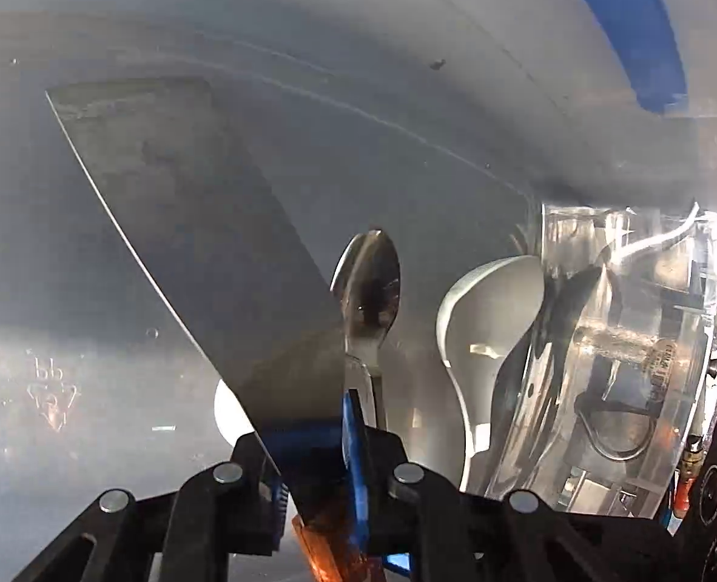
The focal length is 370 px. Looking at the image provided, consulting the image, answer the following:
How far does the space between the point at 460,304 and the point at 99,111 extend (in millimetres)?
150

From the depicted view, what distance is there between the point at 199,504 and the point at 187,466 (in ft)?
0.180

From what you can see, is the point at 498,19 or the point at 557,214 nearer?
the point at 498,19

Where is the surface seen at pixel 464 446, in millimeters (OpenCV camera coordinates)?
(62, 87, 194)

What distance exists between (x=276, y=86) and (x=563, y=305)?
237 millimetres

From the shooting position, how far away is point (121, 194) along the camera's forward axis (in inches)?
2.69

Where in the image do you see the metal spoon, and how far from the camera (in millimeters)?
(372, 287), 133 millimeters

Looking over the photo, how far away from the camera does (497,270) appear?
0.534 ft

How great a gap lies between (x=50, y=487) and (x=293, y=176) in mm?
131

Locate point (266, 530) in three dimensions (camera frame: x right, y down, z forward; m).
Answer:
(-0.017, 0.048, 0.062)

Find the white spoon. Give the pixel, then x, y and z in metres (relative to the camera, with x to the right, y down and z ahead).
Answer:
[491, 317], at (0.063, 0.012, 0.169)

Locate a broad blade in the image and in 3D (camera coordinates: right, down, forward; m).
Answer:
(199, 239), at (-0.037, -0.013, 0.081)

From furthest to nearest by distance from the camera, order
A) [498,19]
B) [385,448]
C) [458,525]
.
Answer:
1. [498,19]
2. [385,448]
3. [458,525]

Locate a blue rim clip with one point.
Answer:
[636, 14]

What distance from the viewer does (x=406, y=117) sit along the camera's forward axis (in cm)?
14.9

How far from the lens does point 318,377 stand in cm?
9.4

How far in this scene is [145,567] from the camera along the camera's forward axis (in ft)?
0.173

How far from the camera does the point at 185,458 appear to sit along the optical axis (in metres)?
0.105

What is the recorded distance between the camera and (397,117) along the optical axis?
0.479ft

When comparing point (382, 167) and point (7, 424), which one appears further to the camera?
point (382, 167)

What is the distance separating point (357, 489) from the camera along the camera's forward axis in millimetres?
75
